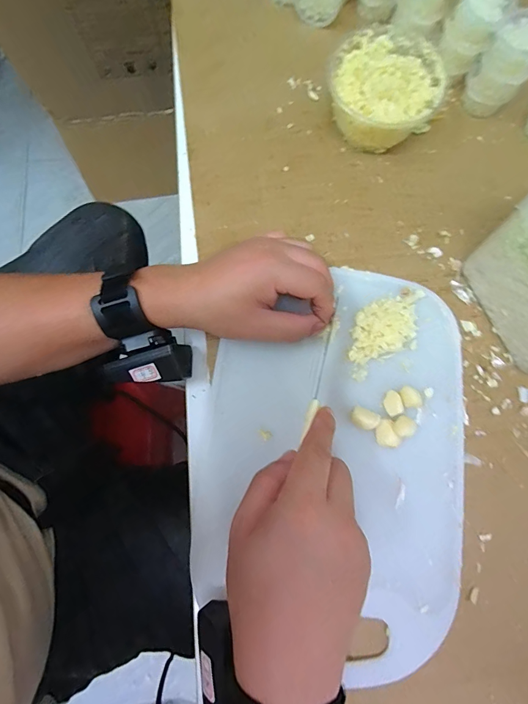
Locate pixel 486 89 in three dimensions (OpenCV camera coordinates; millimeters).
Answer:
(222, -263, 366)

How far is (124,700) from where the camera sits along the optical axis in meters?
0.843

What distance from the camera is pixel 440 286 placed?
345 mm

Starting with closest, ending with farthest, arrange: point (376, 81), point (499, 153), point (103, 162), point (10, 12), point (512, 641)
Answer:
1. point (512, 641)
2. point (376, 81)
3. point (499, 153)
4. point (10, 12)
5. point (103, 162)

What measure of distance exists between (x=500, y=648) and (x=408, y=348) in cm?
23.3

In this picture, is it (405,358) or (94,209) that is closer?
(405,358)

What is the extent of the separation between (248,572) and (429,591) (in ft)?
0.525

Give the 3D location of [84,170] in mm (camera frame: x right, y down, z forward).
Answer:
(-519, -526, 1058)

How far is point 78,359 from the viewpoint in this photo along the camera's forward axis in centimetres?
30.9

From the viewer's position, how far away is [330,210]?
360 mm

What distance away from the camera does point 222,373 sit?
12.32 inches

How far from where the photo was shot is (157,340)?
0.981ft

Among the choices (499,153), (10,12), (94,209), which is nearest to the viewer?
(499,153)

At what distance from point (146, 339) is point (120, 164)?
98.2 cm

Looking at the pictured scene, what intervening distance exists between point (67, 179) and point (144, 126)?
39.3 cm

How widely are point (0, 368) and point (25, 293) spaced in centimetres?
6.2

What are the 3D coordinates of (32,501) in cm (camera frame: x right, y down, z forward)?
(-21.9, 14.1, 34.6)

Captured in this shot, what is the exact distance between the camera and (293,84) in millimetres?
396

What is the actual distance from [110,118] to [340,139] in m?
0.808

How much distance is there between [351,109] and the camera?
336 mm

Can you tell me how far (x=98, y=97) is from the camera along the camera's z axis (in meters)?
0.867

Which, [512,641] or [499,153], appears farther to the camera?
[499,153]

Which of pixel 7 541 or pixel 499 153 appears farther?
pixel 499 153
